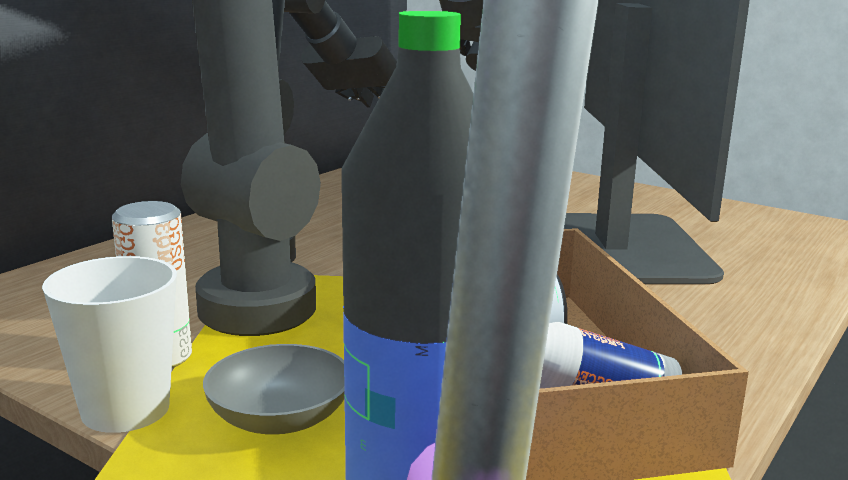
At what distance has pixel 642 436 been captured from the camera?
1.894 ft

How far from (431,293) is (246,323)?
392 millimetres

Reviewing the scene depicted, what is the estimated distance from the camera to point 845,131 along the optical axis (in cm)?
327.9

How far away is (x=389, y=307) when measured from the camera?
42.9cm

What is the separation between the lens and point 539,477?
570 millimetres

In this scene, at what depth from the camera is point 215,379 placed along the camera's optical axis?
65.8 cm

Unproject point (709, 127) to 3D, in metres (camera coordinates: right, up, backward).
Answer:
(0.247, 0.097, -0.749)

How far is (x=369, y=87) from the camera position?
3.891 feet

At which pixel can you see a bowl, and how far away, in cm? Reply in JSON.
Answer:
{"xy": [276, 387], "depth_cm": 68.6}

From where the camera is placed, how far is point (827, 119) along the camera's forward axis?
3285 millimetres

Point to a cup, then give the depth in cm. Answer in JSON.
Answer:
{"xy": [116, 338], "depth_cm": 59.7}

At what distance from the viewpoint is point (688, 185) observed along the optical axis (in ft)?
2.62

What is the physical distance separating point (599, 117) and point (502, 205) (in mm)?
846

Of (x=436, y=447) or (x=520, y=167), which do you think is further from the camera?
(x=436, y=447)

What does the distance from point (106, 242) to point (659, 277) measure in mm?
632

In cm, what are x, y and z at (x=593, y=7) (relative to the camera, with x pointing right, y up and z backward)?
(6.1, 8.4, -31.2)

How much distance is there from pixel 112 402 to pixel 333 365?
16.5 cm

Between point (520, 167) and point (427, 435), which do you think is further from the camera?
point (427, 435)

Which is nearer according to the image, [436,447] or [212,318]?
[436,447]
